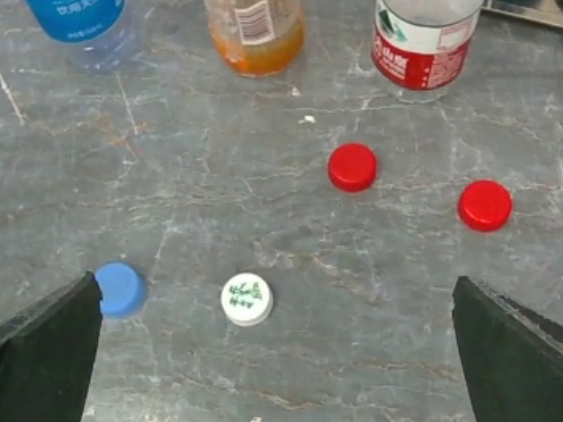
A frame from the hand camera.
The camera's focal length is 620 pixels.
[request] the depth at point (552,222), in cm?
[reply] 38 centimetres
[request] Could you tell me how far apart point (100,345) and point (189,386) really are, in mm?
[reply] 62 millimetres
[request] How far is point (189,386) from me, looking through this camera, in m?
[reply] 0.36 metres
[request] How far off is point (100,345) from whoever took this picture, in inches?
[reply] 15 inches
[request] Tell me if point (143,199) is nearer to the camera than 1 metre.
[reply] yep
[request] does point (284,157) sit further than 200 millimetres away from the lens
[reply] yep
